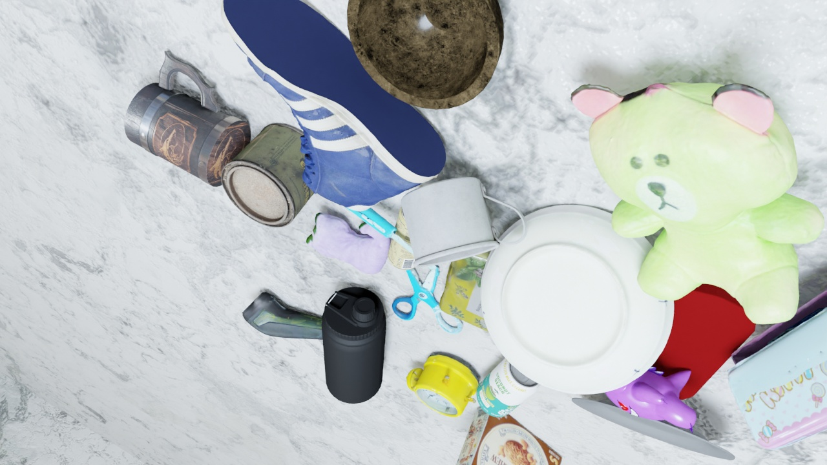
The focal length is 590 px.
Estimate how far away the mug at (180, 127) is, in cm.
65.1
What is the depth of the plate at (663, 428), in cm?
68.3
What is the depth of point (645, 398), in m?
0.557
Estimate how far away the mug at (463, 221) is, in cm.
56.4
